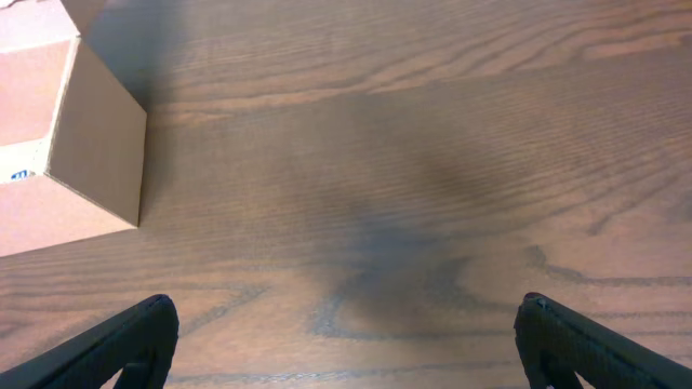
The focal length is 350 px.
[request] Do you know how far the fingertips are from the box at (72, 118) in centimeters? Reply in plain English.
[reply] It's 27.0 cm.
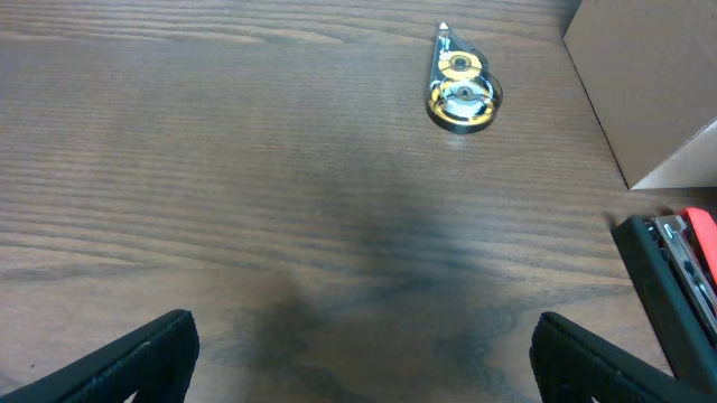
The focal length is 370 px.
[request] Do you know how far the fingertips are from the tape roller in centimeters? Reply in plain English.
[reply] It's 17.9 cm.
